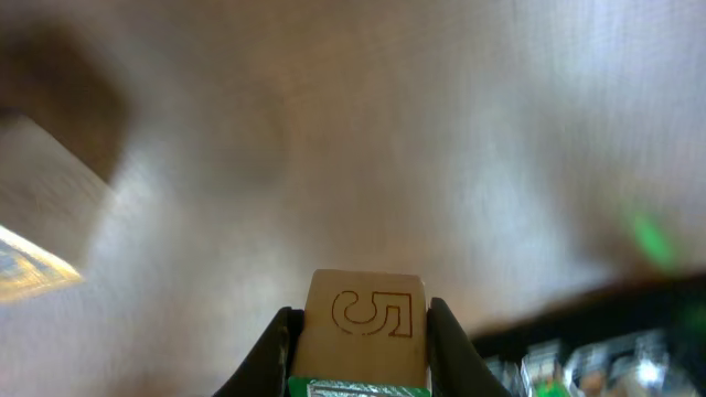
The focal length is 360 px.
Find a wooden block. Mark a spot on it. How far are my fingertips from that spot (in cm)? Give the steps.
Where the fingertips would meet: pixel (349, 326), depth ≈ 9.5 cm
Wooden block: pixel (361, 345), depth ≈ 8.0 cm
Ahead = object depth − fingertip depth = 8.0 − 9.5 = -1.5 cm
Right of the fingertips ≈ 0.3 cm
Down from the fingertips ≈ -0.1 cm
Straight-line distance = √(ahead² + right² + down²) = √((-1.5)² + 0.3² + (-0.1)²) = 1.5 cm
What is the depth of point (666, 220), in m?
0.190
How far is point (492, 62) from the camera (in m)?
0.100
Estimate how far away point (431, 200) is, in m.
0.142
